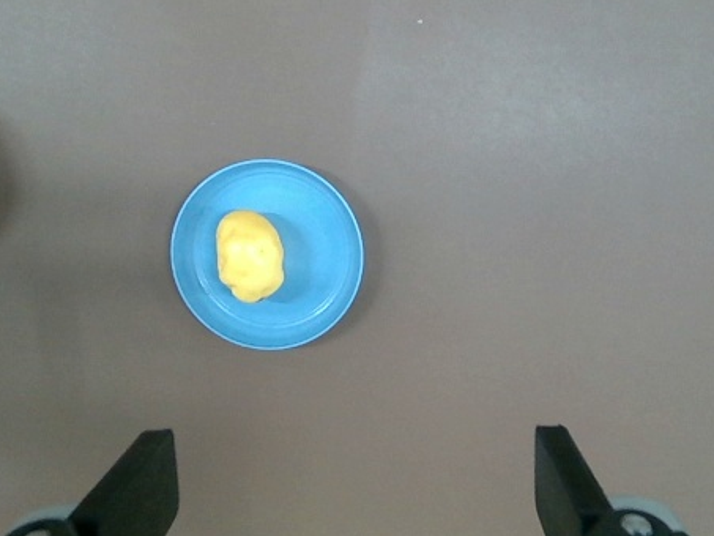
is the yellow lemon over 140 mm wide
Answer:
nope
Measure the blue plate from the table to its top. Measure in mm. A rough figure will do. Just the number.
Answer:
18
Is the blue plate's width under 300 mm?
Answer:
yep
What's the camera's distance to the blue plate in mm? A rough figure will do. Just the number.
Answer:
629
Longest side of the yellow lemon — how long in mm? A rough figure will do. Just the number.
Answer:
88
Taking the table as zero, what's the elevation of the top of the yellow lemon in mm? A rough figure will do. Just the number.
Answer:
55
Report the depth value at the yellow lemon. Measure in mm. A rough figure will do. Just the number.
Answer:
587
